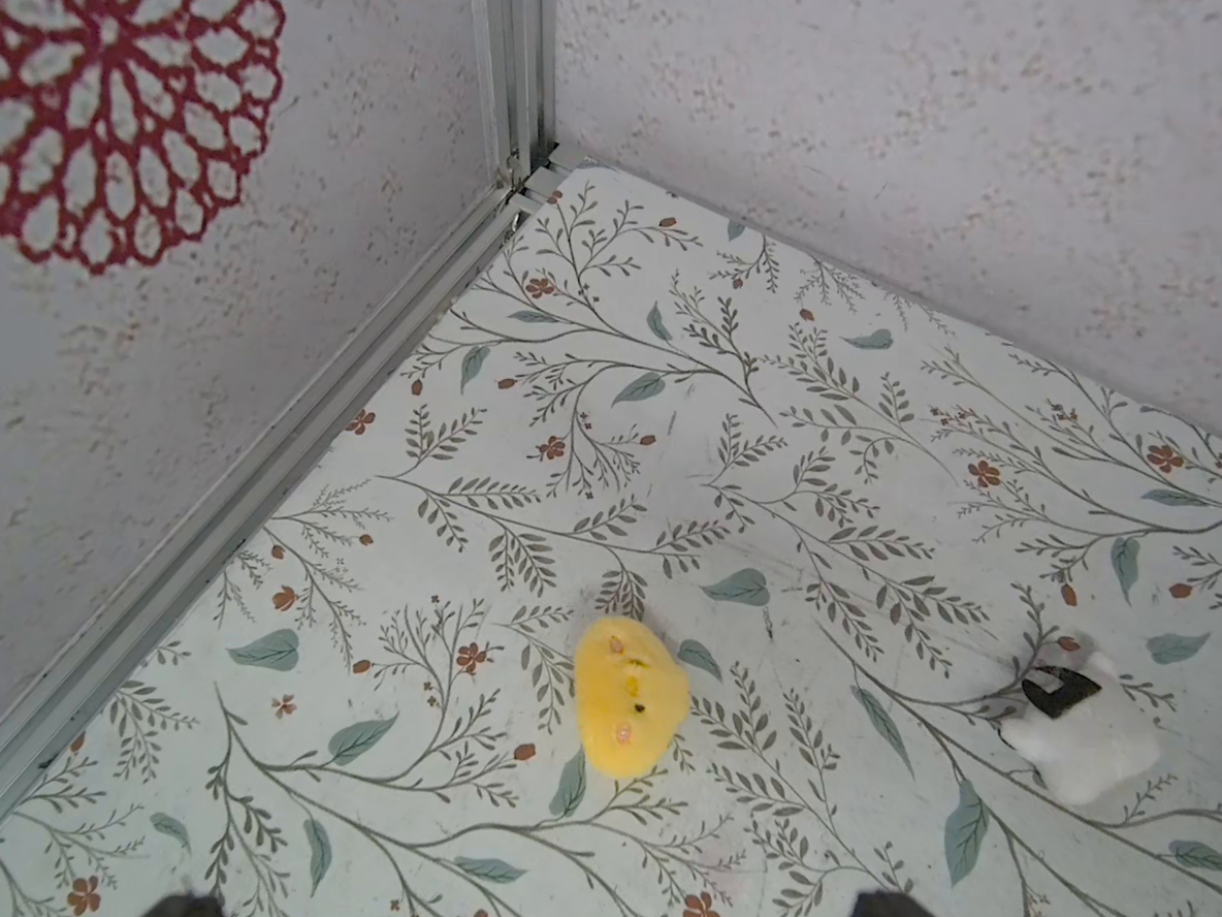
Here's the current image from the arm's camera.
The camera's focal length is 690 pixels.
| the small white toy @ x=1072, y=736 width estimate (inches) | 1.8 |
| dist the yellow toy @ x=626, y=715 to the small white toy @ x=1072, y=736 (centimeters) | 17.8 |
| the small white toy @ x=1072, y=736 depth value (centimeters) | 27.6 |
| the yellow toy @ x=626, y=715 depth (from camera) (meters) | 0.282 |
